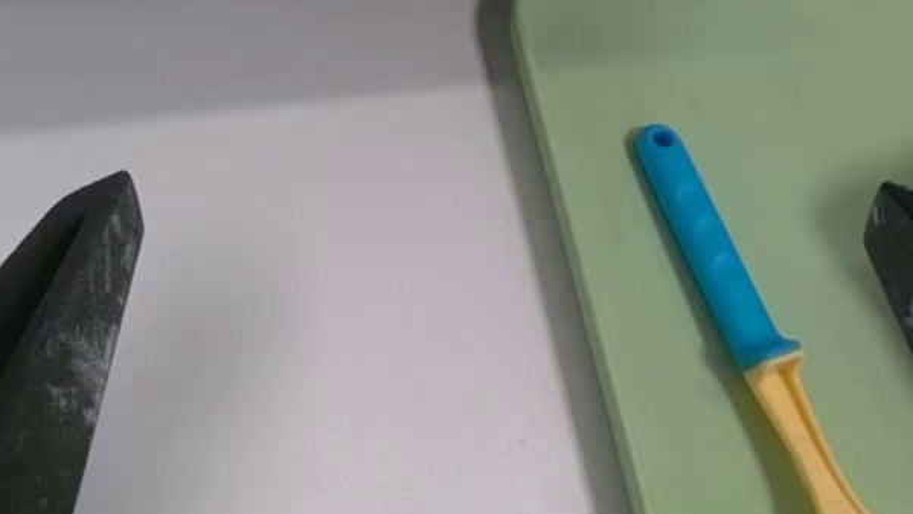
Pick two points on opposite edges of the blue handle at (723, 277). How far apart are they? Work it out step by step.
True size ≈ 7.4 cm
Edge pixels: (641, 132), (769, 359)
Size in pixels = sqrt((769 - 641)^2 + (359 - 132)^2) = 261 px
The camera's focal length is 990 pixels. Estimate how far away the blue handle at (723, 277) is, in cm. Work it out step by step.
Depth = focal length * true size / size in pixels = 990 * 7.4 / 261 = 28.1 cm
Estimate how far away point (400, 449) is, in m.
0.254
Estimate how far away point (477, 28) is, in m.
0.306
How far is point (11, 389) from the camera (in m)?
0.082
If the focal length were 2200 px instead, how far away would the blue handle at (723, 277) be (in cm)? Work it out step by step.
Depth = focal length * true size / size in pixels = 2200 * 7.4 / 261 = 62.4 cm
